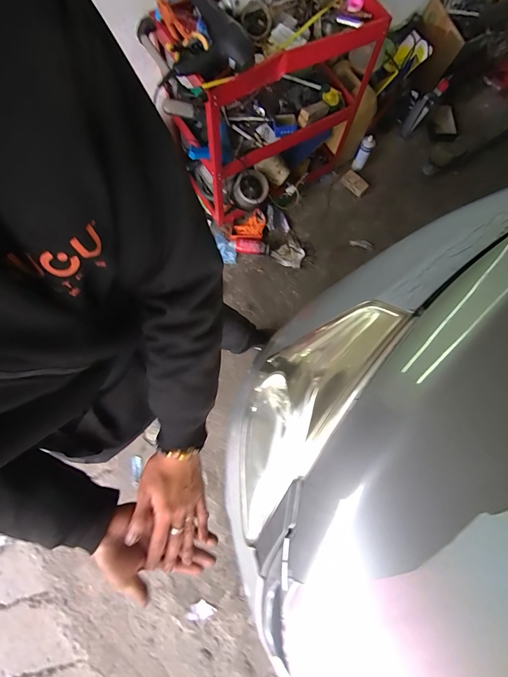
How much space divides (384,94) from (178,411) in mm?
1811

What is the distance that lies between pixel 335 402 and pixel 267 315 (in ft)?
2.68

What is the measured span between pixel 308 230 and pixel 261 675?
1836mm

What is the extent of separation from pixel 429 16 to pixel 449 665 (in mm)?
2361

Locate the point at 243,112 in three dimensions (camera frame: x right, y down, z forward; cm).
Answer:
(-4.0, -89.5, 131.5)

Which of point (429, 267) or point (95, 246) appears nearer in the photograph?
point (95, 246)

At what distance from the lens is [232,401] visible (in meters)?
1.32

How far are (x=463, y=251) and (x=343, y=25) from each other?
94.2 centimetres

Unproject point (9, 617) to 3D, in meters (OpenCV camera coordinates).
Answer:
(-0.881, 1.010, 1.205)

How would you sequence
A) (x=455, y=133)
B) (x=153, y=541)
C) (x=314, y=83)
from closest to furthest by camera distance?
(x=153, y=541) → (x=314, y=83) → (x=455, y=133)

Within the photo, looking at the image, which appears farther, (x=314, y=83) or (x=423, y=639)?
(x=314, y=83)

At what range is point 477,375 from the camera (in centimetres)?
57.3

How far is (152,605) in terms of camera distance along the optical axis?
3.870 ft

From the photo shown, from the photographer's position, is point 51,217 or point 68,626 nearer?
point 51,217

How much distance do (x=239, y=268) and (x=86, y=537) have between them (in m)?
1.29

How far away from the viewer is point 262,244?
1561 mm

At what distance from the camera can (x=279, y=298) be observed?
1539mm

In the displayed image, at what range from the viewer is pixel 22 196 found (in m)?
0.17

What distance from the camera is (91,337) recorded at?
0.27 meters

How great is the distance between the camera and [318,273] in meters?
1.55

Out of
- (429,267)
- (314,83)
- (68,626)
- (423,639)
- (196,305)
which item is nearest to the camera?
(196,305)

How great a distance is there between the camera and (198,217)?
12.69 inches

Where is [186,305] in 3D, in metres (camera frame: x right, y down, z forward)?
(-0.074, -0.037, 0.370)
